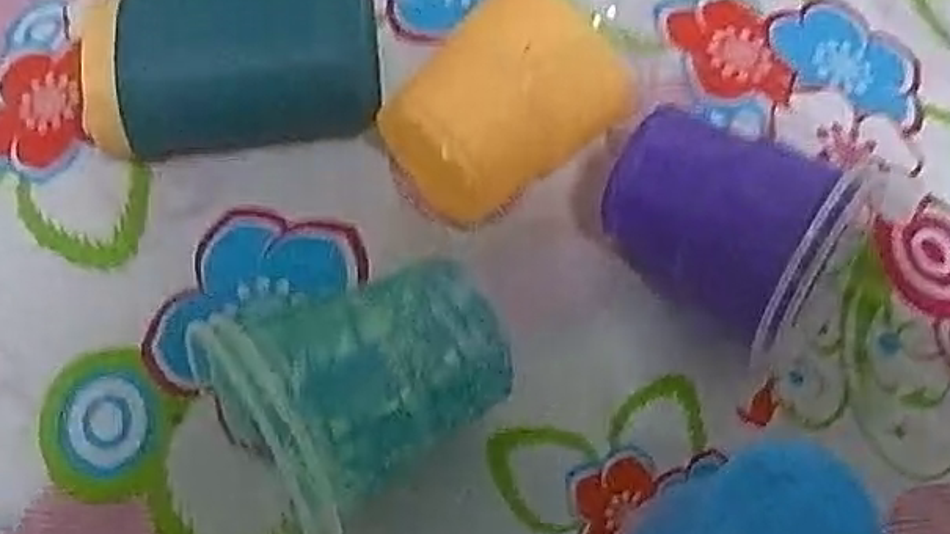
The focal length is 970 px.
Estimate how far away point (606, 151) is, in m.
0.373
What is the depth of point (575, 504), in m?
0.311
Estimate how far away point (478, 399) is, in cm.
29.0
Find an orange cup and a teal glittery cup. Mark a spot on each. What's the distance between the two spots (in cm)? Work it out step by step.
Orange cup: at (509, 120), depth ≈ 32.0 cm
Teal glittery cup: at (360, 395), depth ≈ 26.7 cm
Offset in the image plane ≈ 9.8 cm
Depth offset = 32.0 - 26.7 = 5.3 cm
Distance = √(offset in the image plane² + depth offset²) = √(9.8² + 5.3²) = 11.1 cm
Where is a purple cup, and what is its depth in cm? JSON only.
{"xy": [729, 214], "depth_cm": 29.2}
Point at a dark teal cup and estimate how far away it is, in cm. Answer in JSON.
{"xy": [234, 65], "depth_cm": 34.1}
